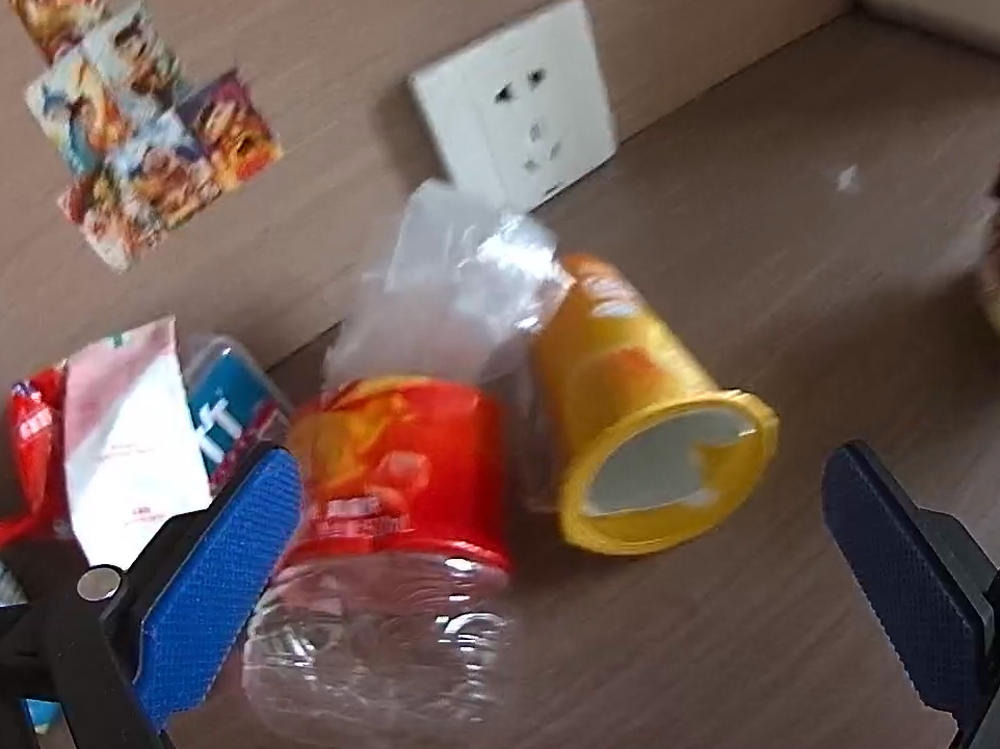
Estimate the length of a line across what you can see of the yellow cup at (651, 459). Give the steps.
Actual size ≈ 7.0 cm
Opposite edges: (536, 355), (720, 521)
Apparent size = √((720 - 536)² + (521 - 355)²) = 248 px
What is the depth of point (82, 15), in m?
0.16
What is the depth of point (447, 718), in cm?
14.4
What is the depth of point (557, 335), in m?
0.18
